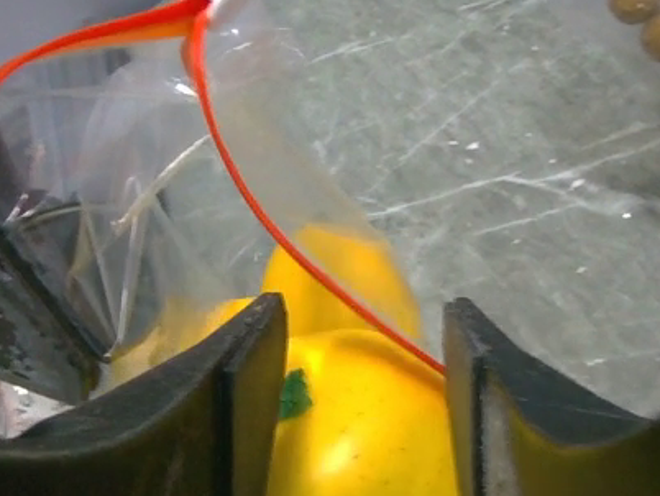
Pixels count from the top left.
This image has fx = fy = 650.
[request] Which one is more in the foreground, the surface at <559, 96> or the surface at <7, 362>? Tell me briefly.
[reply] The surface at <7, 362>, by the look of it.
[request] Which one is more in the foreground, the surface at <197, 424> or the surface at <536, 17>? Tell me briefly.
[reply] The surface at <197, 424>, by the look of it.
[request] Which one is more in the foreground, the surface at <225, 367> or the surface at <578, 450>? Tell me briefly.
[reply] The surface at <578, 450>, by the look of it.
[request] What's the camera depth reading for the surface at <17, 286> (cm)? Answer in a sentence.
[reply] The depth is 14.0 centimeters.
